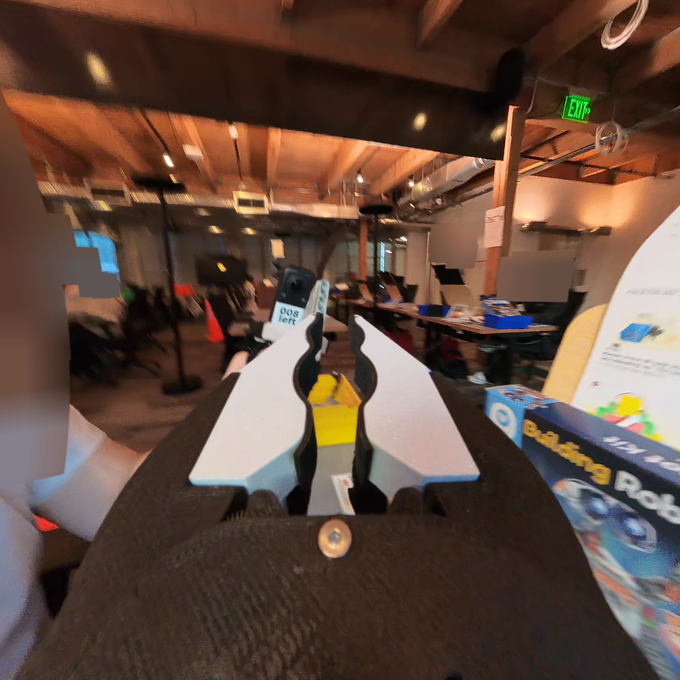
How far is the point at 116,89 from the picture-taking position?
2293 mm

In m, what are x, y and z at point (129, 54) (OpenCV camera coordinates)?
(-1.656, -2.242, 2.240)

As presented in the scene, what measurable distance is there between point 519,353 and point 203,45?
12.385 feet

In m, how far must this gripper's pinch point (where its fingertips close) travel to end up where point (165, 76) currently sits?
3.34

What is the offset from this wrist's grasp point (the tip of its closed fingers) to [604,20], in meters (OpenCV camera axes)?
(2.146, -2.583, 2.161)

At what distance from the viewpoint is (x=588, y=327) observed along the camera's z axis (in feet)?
1.31

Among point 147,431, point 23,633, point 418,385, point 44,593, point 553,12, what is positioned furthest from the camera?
point 553,12

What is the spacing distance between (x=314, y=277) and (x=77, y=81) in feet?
11.32

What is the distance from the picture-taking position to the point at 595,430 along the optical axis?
0.28 metres

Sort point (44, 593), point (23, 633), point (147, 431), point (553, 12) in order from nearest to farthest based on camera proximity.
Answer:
point (23, 633)
point (44, 593)
point (147, 431)
point (553, 12)

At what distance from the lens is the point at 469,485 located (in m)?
0.06

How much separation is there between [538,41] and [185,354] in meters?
5.48

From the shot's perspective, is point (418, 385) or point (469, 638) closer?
point (469, 638)

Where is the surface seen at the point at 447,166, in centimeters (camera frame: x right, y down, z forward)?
(171.6, -277.3, 455.4)

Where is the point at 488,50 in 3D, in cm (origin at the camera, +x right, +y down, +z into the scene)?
(147.5, -287.1, 283.3)

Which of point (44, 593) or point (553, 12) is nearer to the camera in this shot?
point (44, 593)

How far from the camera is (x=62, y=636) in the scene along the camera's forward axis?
43 millimetres

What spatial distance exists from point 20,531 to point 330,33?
3.58 metres

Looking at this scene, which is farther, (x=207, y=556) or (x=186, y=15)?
(x=186, y=15)

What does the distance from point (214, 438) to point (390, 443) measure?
0.04 metres

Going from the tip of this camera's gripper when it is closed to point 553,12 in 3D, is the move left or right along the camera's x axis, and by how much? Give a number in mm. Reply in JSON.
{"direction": "right", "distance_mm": 1935}

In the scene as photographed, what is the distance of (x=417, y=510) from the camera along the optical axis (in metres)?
0.06

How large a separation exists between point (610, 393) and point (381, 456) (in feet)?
1.45

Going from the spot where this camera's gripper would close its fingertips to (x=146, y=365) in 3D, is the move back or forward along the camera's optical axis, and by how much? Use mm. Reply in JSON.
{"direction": "forward", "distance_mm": 3321}

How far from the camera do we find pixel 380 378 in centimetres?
9.2

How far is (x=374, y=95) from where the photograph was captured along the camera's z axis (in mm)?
2651

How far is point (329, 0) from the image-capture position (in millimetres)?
2408
